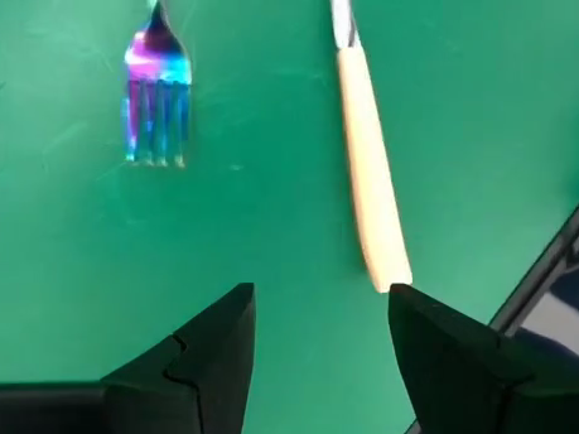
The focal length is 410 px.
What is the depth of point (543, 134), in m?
0.21
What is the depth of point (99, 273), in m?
0.17
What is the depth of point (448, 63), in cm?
19.1
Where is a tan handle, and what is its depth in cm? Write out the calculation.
Location: (375, 210)
Endpoints: (351, 173), (388, 165)
Apparent size = √((388 - 351)² + (173 - 165)²) = 38 px
Real size ≈ 1.7 cm
Depth = focal length × real size / apparent size = 410 × 1.7 / 38 = 18.3 cm
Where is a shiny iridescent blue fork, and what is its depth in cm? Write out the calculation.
Location: (157, 61)
Endpoints: (127, 81), (189, 84)
Apparent size = √((189 - 127)² + (84 - 81)²) = 62 px
Real size ≈ 2.3 cm
Depth = focal length × real size / apparent size = 410 × 2.3 / 62 = 15.2 cm
